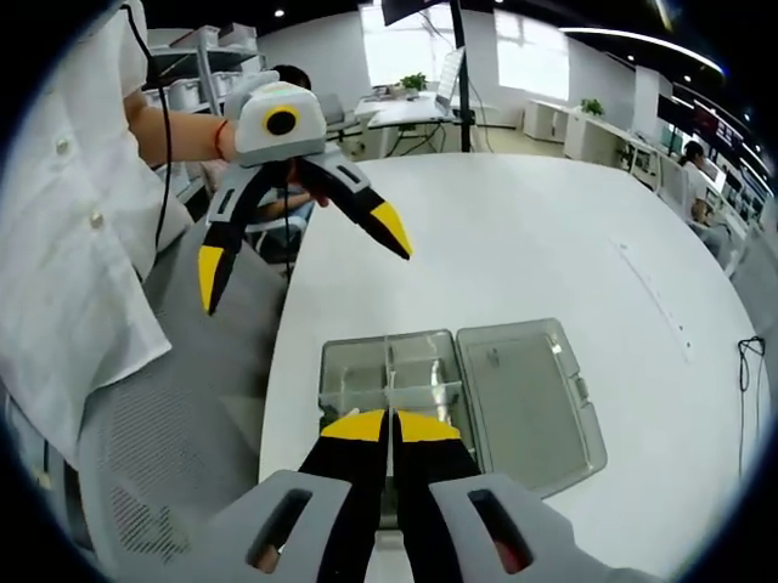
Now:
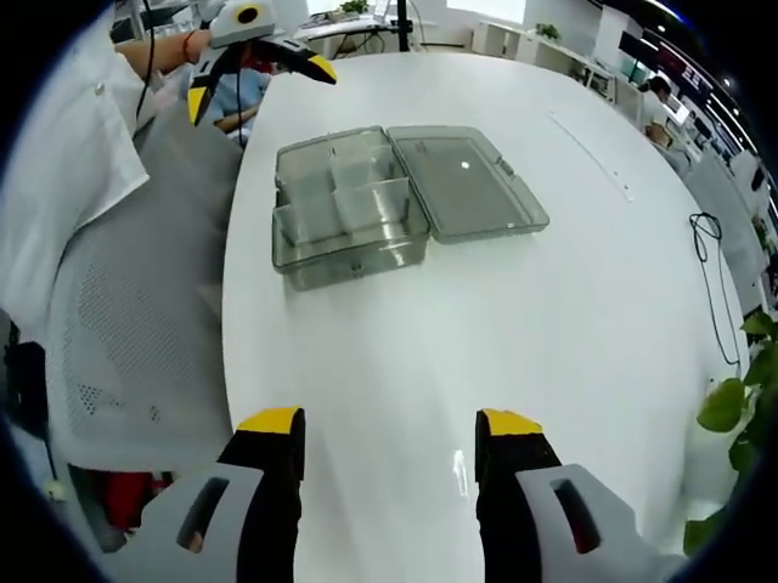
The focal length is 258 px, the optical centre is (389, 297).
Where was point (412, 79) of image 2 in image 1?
[480, 203]
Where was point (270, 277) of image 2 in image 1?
hidden
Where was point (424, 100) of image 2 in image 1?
[495, 244]
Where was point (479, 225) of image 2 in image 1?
[534, 480]
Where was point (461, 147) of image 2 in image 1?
[536, 354]
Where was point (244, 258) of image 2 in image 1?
[284, 454]
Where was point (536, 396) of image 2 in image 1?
out of view
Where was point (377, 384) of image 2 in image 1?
out of view
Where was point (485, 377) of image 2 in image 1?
out of view
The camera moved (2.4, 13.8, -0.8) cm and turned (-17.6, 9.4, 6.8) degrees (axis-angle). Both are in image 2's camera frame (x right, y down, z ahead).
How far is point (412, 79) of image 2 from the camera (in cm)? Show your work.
Same point in image 1: (480, 203)
Lens distortion: too large to triangulate
Depth by eye ≈ 40.0 cm
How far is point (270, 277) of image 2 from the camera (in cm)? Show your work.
Same point in image 1: hidden, so can't triangulate
Depth by eye ≈ 21.5 cm
